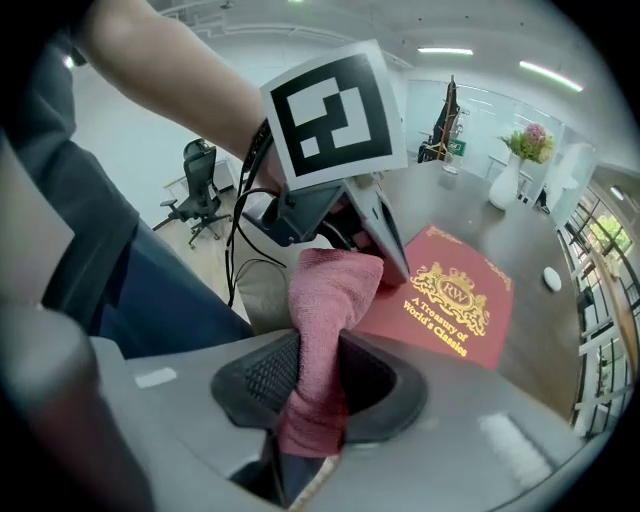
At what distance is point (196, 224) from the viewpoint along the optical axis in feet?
5.413

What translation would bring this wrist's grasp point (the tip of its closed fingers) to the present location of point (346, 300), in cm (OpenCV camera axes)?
(2.6, -2.1, 0.2)

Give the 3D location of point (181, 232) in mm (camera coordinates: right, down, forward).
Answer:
(-2122, -372, 1818)

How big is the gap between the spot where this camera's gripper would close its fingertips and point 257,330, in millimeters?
118

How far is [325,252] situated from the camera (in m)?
0.123

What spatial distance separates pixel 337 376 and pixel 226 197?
2968 millimetres

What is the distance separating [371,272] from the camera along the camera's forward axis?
117 millimetres

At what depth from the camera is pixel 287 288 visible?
0.223 metres

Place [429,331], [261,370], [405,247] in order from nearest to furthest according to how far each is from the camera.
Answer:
[261,370], [429,331], [405,247]

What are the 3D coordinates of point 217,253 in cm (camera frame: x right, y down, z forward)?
(-108.6, -3.4, 142.0)

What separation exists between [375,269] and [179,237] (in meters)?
2.674

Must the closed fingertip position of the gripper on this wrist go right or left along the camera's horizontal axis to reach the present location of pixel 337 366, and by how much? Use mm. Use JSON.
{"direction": "right", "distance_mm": 19}

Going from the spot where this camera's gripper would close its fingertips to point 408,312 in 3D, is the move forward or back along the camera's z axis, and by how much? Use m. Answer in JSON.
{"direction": "forward", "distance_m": 0.031}

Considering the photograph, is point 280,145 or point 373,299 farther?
point 373,299

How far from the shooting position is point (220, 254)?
4.609ft

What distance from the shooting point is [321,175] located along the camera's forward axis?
7.2 cm

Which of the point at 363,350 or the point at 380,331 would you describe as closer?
the point at 363,350

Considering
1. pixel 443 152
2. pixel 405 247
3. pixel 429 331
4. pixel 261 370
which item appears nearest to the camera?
pixel 261 370

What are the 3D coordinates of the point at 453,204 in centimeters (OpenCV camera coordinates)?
(39.7, -15.6, 35.0)

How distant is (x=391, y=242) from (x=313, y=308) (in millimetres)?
83

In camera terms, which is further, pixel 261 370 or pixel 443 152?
pixel 443 152

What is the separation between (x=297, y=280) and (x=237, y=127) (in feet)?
0.418

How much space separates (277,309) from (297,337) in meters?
0.118

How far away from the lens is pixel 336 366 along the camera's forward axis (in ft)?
0.295

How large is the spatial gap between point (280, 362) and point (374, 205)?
12.1 centimetres

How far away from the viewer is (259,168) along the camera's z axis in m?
0.099

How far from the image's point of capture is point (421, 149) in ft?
7.143
